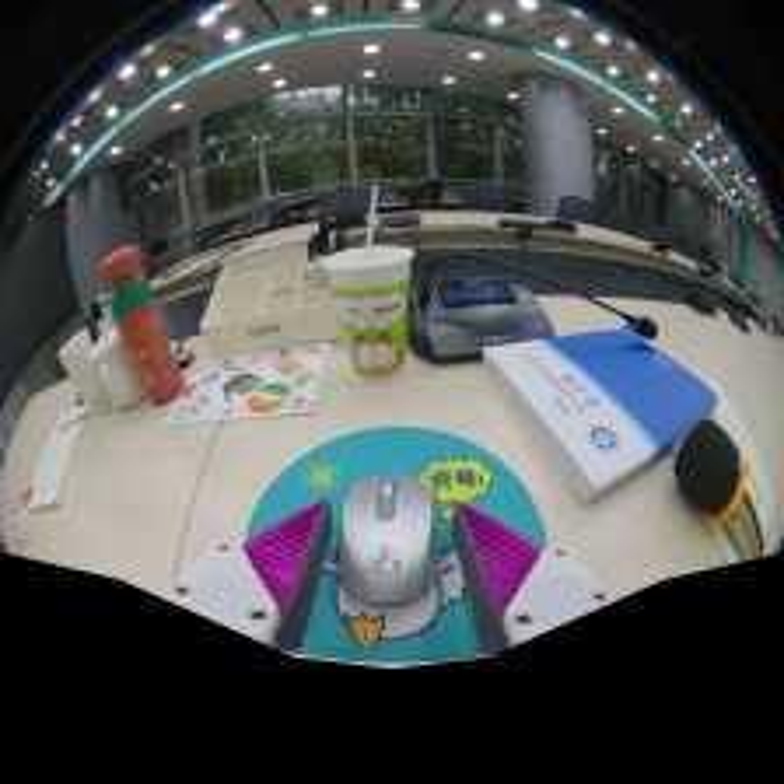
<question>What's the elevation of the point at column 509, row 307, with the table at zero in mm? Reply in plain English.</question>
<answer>Its height is 39mm.</answer>
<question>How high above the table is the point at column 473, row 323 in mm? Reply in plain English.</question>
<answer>Its height is 31mm.</answer>
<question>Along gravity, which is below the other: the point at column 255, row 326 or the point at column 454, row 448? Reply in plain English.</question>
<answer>The point at column 454, row 448 is lower.</answer>
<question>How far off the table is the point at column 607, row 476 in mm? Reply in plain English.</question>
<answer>Its height is 27mm.</answer>
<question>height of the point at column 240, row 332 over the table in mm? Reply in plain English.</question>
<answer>Its height is 38mm.</answer>
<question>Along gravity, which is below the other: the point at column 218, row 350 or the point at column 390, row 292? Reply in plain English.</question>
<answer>It's the point at column 218, row 350.</answer>
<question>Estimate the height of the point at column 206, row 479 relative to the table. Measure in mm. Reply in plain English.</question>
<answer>It's 0mm up.</answer>
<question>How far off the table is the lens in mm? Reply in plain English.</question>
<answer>The camera is at 202mm.</answer>
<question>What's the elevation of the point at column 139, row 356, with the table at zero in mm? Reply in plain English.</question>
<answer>It's 81mm up.</answer>
